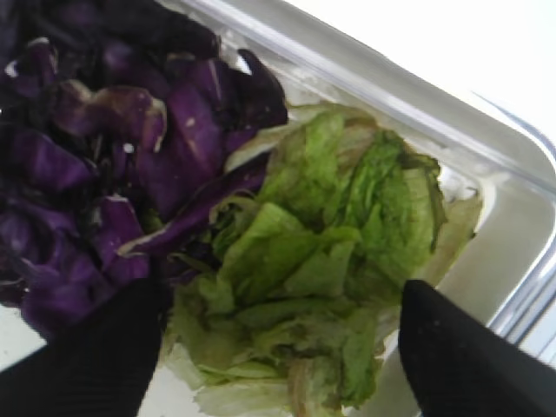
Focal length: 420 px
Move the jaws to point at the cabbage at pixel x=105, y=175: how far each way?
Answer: 6 centimeters left and 3 centimeters up
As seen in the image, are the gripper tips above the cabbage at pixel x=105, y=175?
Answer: No
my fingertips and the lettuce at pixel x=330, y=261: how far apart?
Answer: About 2 centimeters
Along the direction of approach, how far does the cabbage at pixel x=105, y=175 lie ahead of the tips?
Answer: About 4 centimeters
